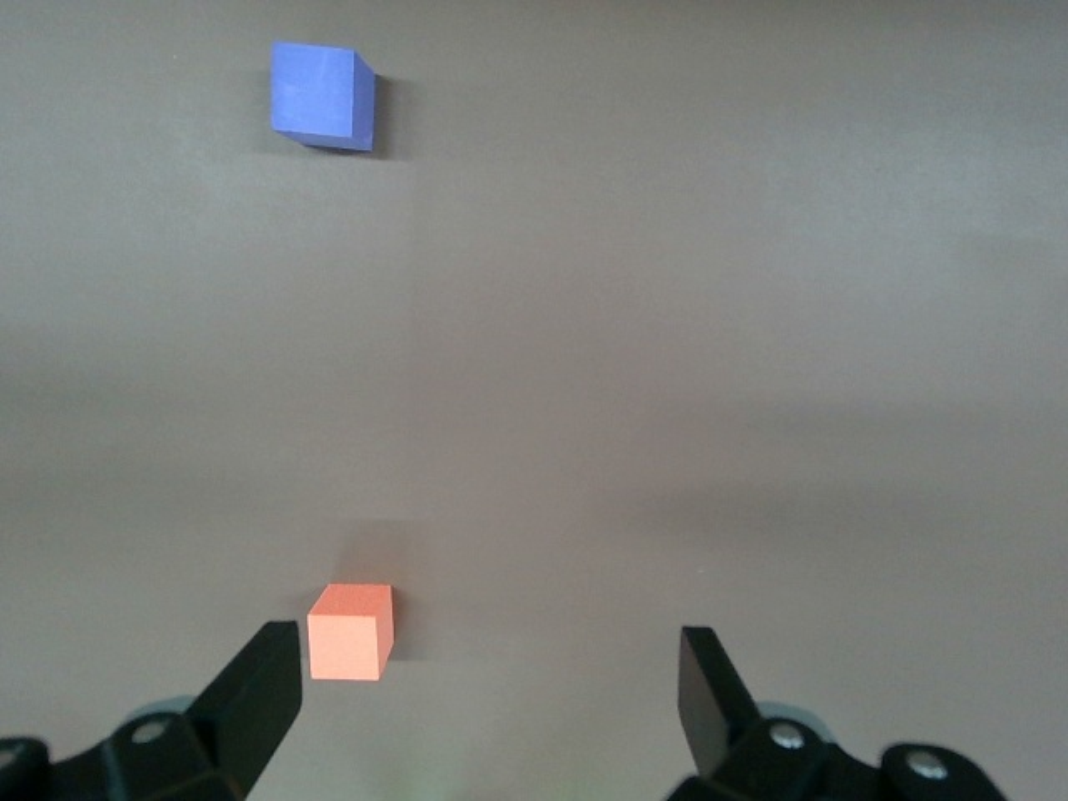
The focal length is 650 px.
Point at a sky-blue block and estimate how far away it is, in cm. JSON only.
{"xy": [321, 84], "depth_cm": 46.2}
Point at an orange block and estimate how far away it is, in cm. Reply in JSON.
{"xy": [351, 618], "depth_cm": 56.0}
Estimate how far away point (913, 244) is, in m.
0.55
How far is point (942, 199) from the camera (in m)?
0.54
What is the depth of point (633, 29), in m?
0.51
